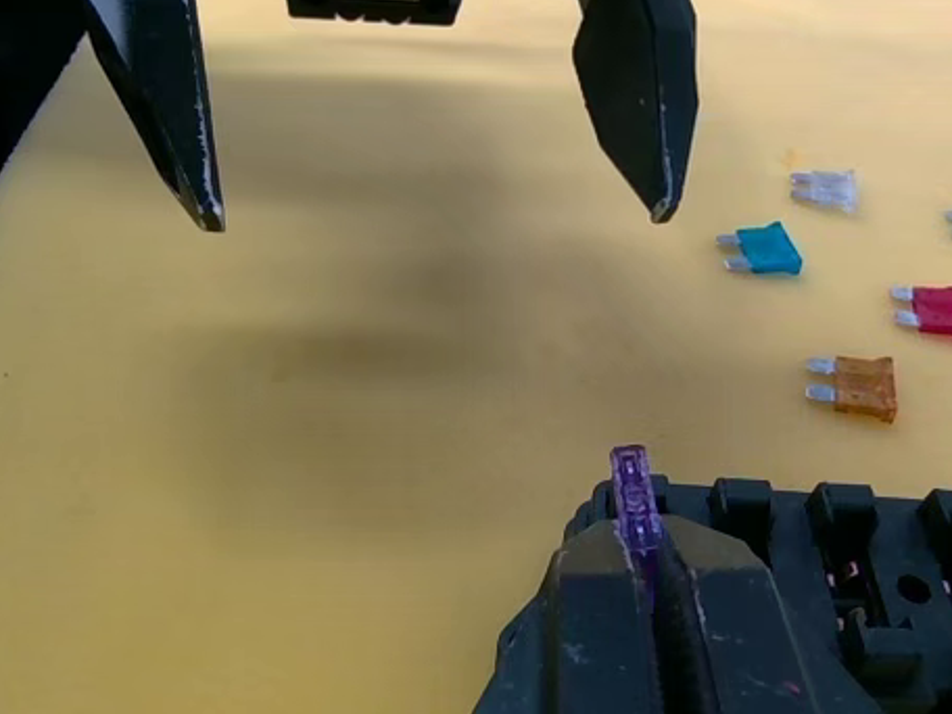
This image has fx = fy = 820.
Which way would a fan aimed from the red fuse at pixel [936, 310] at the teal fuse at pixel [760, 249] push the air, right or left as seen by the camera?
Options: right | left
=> left
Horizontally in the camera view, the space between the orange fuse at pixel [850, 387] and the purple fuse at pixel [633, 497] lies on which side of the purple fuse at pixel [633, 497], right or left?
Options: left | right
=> right
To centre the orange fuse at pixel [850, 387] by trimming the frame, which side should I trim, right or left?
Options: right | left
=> left
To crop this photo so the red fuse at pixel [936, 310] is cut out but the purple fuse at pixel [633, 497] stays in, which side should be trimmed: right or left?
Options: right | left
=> right
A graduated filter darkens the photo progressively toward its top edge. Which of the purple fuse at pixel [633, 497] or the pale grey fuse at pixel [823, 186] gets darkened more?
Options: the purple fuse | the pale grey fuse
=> the pale grey fuse
